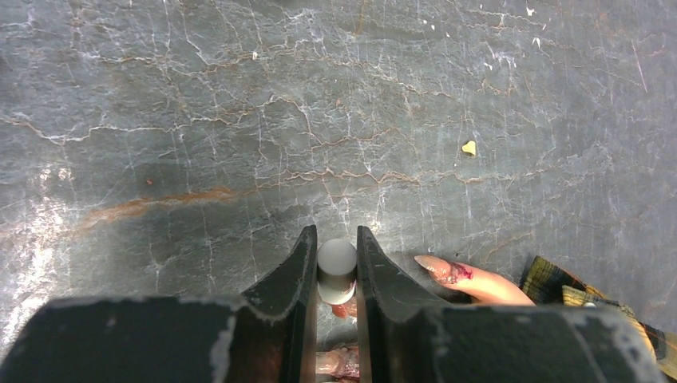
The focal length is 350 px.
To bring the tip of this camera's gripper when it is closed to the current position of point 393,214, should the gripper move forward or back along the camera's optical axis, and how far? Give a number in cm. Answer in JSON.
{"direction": "forward", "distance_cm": 5.1}

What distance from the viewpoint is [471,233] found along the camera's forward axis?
9.36 inches

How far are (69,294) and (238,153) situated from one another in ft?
0.265

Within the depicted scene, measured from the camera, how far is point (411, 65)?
208 mm

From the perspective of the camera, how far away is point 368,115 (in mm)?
191

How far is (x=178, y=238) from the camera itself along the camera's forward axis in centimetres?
14.1

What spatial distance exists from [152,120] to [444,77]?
0.173 meters

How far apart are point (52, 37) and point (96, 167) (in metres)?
0.046

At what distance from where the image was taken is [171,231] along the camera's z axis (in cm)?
13.9

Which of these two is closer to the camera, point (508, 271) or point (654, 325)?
point (508, 271)

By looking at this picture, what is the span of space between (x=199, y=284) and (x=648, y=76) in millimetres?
542

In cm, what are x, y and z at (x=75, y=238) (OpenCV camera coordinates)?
(-9.6, 1.6, 12.2)

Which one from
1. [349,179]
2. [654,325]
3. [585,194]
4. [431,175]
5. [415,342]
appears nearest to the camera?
[415,342]

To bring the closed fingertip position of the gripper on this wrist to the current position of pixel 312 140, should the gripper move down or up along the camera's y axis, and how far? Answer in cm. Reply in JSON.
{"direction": "up", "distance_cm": 4.5}

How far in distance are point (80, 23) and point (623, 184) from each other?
478 millimetres

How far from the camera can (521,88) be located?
27.1 centimetres

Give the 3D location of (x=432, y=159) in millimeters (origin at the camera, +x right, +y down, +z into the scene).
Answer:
(56, -21, 218)

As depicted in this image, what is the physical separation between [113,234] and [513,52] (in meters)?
0.285

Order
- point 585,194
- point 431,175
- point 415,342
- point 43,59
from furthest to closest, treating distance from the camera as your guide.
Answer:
point 585,194 → point 431,175 → point 43,59 → point 415,342

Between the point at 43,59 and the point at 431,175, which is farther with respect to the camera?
the point at 431,175

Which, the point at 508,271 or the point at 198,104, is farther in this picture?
the point at 508,271

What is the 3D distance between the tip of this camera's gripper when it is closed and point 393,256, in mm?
63

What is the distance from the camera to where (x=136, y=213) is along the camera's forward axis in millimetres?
132

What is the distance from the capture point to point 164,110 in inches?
5.42

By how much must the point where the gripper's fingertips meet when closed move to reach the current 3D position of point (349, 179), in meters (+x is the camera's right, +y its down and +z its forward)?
(0.005, -0.026, 0.035)

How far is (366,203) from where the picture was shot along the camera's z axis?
0.624ft

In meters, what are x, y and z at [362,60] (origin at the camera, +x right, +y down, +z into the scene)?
(0.010, -0.073, 0.189)
